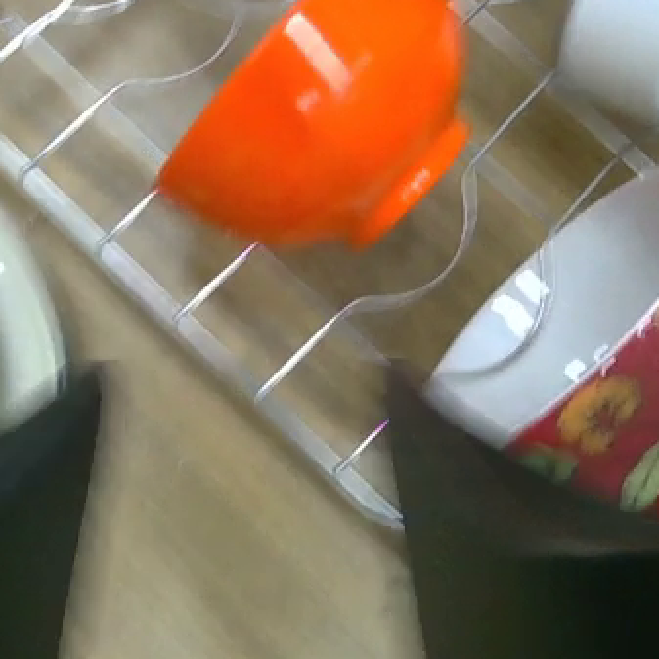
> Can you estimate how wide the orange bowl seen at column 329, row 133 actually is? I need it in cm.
8.5
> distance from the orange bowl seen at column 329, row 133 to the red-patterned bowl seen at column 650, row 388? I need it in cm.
9.8
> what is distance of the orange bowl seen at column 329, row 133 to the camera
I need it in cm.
19.8
